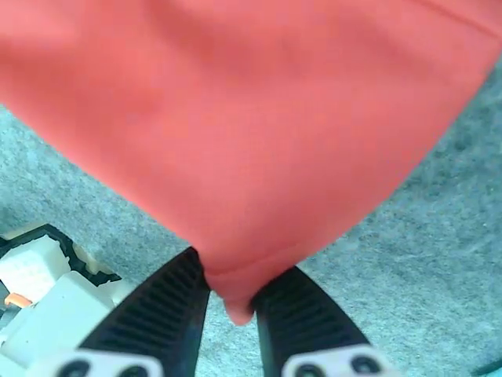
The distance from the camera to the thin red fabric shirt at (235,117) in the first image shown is 11 cm.
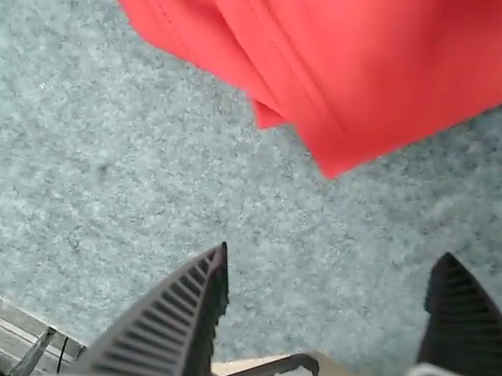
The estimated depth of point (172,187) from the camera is 20 cm.
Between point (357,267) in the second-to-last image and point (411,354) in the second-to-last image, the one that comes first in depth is point (357,267) in the second-to-last image.
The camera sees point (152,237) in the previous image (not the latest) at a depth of 20 cm.
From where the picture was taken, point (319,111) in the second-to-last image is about 11 cm away.
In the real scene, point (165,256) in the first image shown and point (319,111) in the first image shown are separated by 14 cm, point to point.
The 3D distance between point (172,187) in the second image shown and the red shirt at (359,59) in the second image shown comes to 11 cm.
